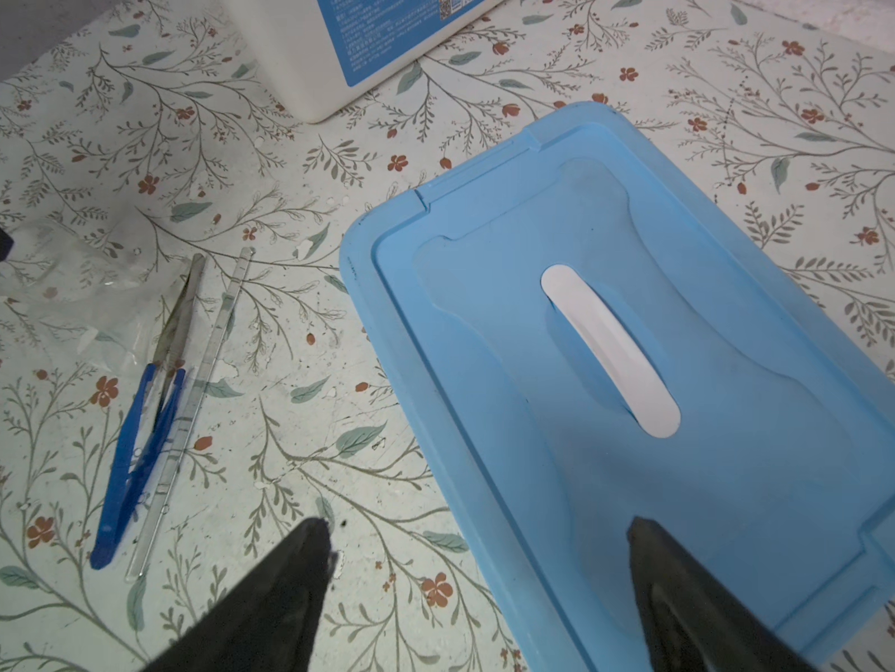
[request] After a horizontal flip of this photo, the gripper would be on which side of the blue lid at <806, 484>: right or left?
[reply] Right
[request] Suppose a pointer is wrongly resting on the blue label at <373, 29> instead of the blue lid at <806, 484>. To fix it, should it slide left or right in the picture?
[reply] Right
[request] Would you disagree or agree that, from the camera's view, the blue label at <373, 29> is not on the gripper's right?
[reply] Agree
